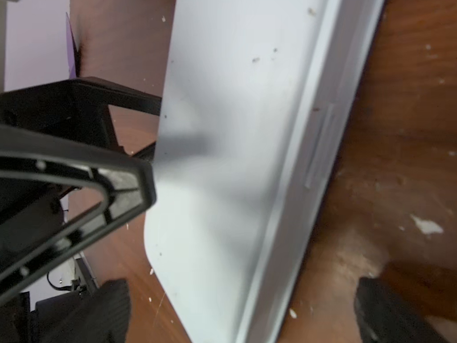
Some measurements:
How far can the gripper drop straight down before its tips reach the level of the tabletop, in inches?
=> The tips are 1.5 in up.
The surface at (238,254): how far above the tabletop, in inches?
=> Its height is 1.1 in.
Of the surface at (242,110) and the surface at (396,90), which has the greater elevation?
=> The surface at (242,110) is higher.
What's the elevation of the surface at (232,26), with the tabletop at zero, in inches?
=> Its height is 1.2 in.
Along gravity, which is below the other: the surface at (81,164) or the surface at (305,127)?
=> It's the surface at (305,127).
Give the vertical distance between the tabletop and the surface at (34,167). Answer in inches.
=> It's 3.5 in up.
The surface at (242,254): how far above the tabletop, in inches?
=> Its height is 1.1 in.
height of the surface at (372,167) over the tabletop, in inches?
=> It's 0.0 in up.
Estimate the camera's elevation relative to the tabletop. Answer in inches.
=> It's 3.8 in up.
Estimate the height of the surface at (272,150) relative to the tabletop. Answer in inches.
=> It's 1.1 in up.
